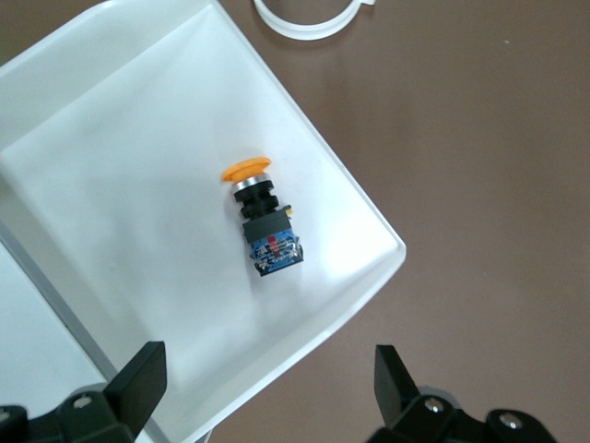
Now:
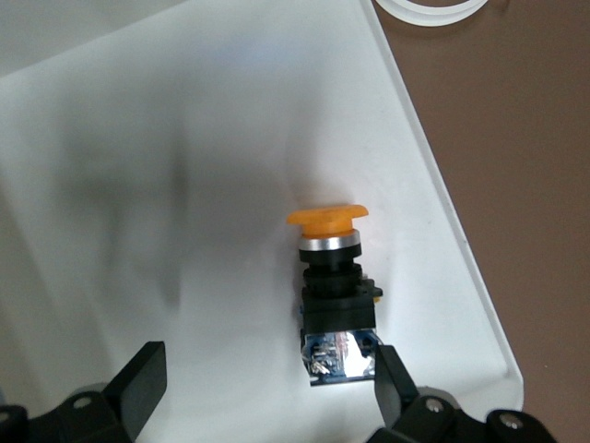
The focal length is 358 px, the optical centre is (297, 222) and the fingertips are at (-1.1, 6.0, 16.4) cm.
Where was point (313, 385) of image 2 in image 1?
[263, 275]
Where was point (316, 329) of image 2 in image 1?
[254, 238]
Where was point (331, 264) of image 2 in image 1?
[254, 195]
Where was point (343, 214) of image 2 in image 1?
[253, 163]
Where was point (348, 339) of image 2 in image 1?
[277, 239]
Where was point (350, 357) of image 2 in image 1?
[281, 251]
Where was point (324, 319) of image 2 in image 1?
[258, 230]
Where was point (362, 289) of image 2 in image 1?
[279, 208]
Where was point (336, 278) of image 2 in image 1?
[259, 203]
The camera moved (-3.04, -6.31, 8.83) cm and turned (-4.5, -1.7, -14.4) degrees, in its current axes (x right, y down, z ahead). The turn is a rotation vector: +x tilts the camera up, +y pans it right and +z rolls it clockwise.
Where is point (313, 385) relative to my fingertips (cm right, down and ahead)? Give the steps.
In image 1: (263, 275)
Lens distortion: small
Without the rotation = (263, 275) rotated by (4.5, 1.7, 14.4) degrees = (265, 238)
Parallax in y = 238 − 385 = -147 px
Pixels from centre = 238 − 222 = 16 px
Depth = (focal length × move down − pixels from centre × move ahead) / parallax = (358 × (-6.31) − 16 × 8.83) / (-147) = (-2258.98 − 141.28) / (-147) = -2400.26 / (-147) = 16.3 cm
Right of the camera = (x − centre x) × depth / focal length = (313 − 297) × 16.3 / 358 = 0.7 cm
Down from the camera = (y − centre y) × depth / focal length = (385 − 222) × 16.3 / 358 = 7.4 cm
From the fingertips = (right, down, depth) − fingertips = (0.7, 7.4, 16.3) − (-1.1, 6.0, 16.4) = (1.8, 1.4, -0.1) cm
Would closing now pinch that exact spot? maybe
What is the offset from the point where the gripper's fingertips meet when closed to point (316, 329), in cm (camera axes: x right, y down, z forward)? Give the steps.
In image 1: (254, 238)
Lens distortion: small
Without the rotation = (254, 238) rotated by (4.5, 1.7, 14.4) degrees = (266, 200)
Parallax in y = 200 − 329 = -129 px
Pixels from centre = 200 − 222 = -22 px
Depth = (focal length × move down − pixels from centre × move ahead) / parallax = (358 × (-6.31) − (-22) × 8.83) / (-129) = (-2258.98 − (-194.26)) / (-129) = -2064.72 / (-129) = 16.0 cm
Right of the camera = (x − centre x) × depth / focal length = (316 − 297) × 16.0 / 358 = 0.8 cm
Down from the camera = (y − centre y) × depth / focal length = (329 − 222) × 16.0 / 358 = 4.8 cm
From the fingertips = (right, down, depth) − fingertips = (0.8, 4.8, 16.0) − (-1.1, 6.0, 16.4) = (1.9, -1.2, -0.4) cm
Would closing now pinch that exact spot? maybe
